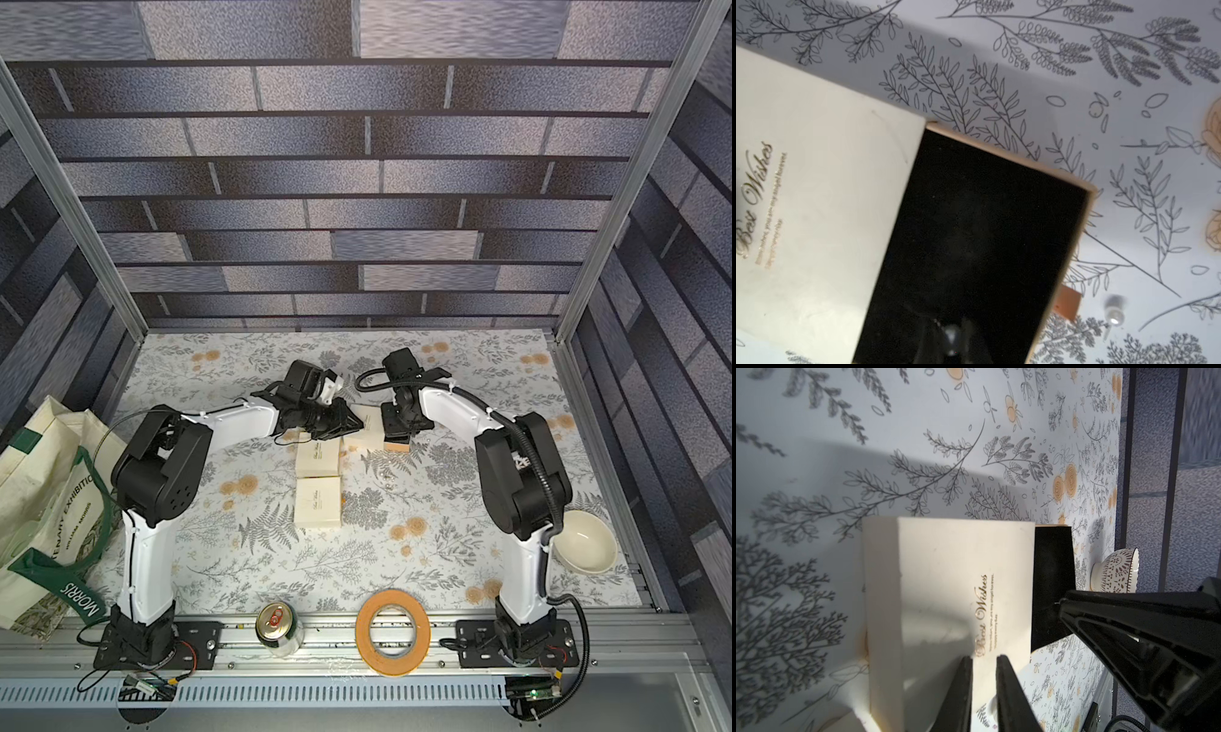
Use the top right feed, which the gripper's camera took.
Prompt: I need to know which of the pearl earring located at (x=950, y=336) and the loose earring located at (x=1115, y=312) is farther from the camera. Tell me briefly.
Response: The loose earring, I'd say.

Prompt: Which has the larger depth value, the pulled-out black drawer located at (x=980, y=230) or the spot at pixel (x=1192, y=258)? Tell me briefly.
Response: the spot at pixel (x=1192, y=258)

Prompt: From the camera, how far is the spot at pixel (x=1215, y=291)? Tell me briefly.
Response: Depth: 146 mm.

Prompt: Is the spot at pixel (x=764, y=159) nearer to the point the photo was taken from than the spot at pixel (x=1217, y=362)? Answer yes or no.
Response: yes

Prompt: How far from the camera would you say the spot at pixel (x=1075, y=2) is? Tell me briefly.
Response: Roughly 124 mm.

